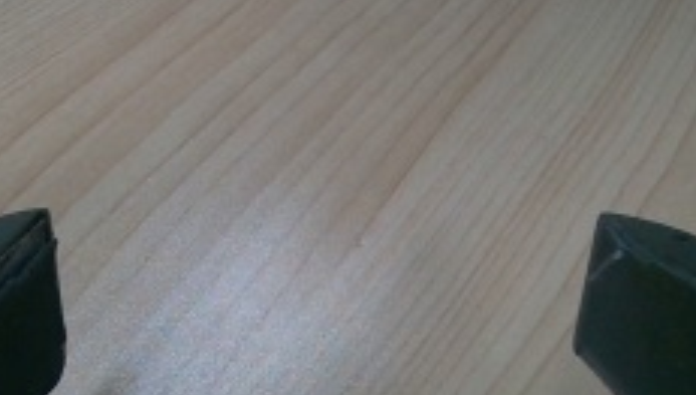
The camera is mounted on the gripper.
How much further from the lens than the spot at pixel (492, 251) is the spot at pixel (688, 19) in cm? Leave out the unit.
5.5

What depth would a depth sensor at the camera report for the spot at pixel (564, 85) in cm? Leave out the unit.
17.7

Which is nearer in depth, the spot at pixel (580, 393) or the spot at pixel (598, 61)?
spot at pixel (580, 393)

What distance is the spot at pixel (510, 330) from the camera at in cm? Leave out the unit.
13.5

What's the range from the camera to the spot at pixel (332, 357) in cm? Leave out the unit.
12.6

